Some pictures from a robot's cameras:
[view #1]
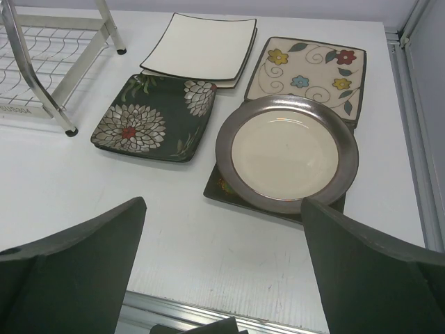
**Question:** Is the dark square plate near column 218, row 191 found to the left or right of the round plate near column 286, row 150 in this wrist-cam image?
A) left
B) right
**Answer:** A

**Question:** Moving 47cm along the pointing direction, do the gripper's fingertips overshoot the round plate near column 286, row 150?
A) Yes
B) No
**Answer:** A

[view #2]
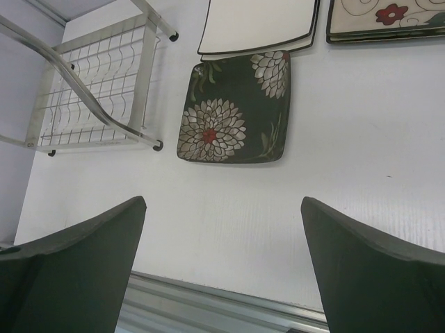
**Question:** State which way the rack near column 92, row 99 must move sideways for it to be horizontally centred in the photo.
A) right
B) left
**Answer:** A

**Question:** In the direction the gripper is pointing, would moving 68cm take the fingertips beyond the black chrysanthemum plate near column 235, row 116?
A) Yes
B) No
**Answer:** A

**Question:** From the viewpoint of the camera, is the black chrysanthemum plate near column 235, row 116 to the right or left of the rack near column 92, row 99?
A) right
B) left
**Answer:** A

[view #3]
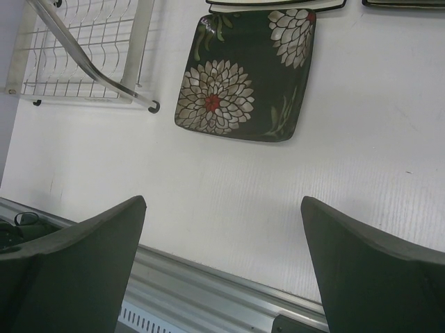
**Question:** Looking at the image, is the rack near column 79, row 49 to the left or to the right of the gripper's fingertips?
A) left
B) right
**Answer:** A

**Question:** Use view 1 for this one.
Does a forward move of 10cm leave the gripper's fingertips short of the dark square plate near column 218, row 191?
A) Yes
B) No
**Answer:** A

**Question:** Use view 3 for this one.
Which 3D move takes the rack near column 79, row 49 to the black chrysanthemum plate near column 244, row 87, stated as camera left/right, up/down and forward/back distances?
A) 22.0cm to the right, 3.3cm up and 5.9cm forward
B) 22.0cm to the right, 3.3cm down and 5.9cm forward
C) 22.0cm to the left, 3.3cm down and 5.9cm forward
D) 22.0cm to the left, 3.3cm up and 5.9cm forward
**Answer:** B

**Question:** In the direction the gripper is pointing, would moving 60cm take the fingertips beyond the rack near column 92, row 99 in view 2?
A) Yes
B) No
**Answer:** A

